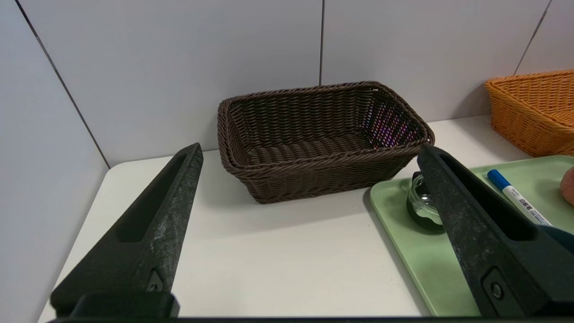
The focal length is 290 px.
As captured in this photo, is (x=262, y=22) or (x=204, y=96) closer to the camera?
(x=262, y=22)

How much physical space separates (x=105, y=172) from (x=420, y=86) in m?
0.606

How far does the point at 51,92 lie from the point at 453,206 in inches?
19.82

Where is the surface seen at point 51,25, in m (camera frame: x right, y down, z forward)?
(-0.312, -0.180, 0.385)

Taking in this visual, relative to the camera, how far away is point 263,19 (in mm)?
431

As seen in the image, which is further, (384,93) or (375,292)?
(384,93)

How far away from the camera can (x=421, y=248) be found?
0.365 metres

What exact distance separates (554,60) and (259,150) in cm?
60.6

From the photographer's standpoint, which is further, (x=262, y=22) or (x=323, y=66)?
(x=323, y=66)

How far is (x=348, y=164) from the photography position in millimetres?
379

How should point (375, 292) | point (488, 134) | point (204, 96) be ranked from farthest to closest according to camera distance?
point (488, 134)
point (204, 96)
point (375, 292)

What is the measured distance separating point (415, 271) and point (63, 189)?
48.0 cm

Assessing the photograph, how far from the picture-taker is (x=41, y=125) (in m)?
0.377

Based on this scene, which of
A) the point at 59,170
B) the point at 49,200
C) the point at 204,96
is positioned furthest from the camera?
the point at 204,96

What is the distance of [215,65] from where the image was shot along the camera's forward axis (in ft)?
1.502

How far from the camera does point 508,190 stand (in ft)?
1.377

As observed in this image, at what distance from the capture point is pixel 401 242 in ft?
1.224

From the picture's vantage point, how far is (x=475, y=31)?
19.67 inches

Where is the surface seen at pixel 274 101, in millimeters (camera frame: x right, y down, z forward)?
(-17, -100, 499)

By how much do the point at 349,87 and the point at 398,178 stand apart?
18.0 cm

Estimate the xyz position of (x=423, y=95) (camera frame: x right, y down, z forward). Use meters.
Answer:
(0.273, -0.124, 0.562)

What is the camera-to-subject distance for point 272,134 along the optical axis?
21.02 inches

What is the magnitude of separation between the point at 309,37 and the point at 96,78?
13.15 inches
